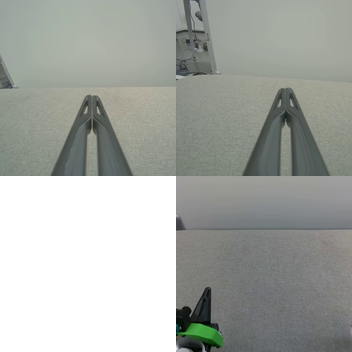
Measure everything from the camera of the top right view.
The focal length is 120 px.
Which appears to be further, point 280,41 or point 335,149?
point 280,41

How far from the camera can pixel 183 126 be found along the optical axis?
0.885 feet

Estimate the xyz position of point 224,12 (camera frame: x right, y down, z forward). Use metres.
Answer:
(-0.183, -0.353, 0.568)

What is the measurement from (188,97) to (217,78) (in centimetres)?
12.6

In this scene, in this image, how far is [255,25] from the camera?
582 millimetres

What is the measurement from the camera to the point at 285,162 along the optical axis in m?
0.204

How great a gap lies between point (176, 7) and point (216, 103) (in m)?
3.408

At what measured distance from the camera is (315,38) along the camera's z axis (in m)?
0.576

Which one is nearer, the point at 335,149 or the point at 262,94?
the point at 335,149

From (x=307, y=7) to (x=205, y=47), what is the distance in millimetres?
1762

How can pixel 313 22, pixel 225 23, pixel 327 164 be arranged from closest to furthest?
1. pixel 327 164
2. pixel 313 22
3. pixel 225 23

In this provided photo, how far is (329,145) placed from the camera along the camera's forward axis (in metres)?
0.223

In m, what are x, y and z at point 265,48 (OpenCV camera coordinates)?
(0.008, -0.215, 0.638)

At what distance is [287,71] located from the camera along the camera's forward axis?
0.700m

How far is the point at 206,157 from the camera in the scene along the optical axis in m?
0.218

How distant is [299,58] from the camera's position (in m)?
0.647

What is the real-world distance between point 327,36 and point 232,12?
1.572ft

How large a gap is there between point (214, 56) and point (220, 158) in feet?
2.001

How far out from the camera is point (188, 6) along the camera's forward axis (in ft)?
3.819

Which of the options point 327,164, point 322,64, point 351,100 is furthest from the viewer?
point 322,64

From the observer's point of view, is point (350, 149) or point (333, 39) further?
point (333, 39)

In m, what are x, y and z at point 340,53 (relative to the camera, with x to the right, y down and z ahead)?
(0.423, -0.190, 0.600)

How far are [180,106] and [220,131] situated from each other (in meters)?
0.146
